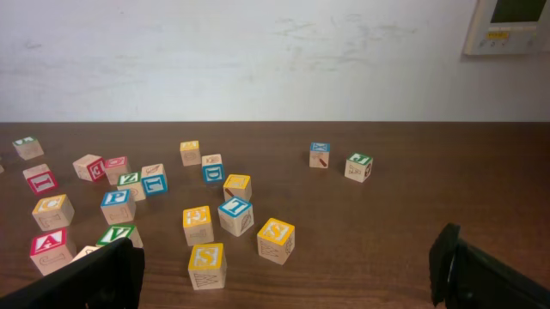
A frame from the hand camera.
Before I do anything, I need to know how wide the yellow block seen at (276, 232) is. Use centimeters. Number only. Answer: 3
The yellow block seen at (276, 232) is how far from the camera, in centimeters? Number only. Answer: 29
